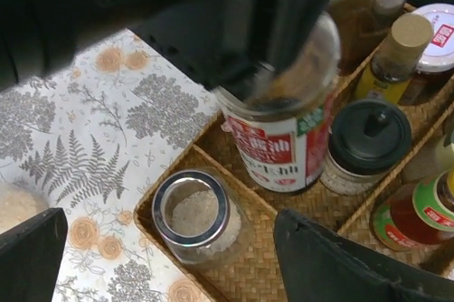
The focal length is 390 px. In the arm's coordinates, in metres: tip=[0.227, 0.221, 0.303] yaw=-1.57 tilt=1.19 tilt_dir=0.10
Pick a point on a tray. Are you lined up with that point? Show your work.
Tray: at (241, 286)
Spot straight below the gripper: (241, 263)
Gap right in the picture ≈ -0.001 m
Gap up in the picture ≈ -0.023 m
Picture right, in the arm's axes = (cos(yaw), sin(yaw)) = (cos(-1.57), sin(-1.57)) = (0.001, -1.000)
Picture up, in the arm's axes = (-sin(yaw), cos(yaw)) = (1.000, 0.001)
Move = gap right * picture right + gap up * picture up = -0.001 * (0.001, -1.000) + (-0.023) * (1.000, 0.001) = (-0.023, 0.001) m
New position = tip + move = (0.227, 0.221) + (-0.023, 0.001) = (0.204, 0.222) m
Length of the move = sqrt((-0.023)^2 + 0.001^2) = 0.023 m
Lined up (within 0.02 m)? 0.023 >= 0.02, so no
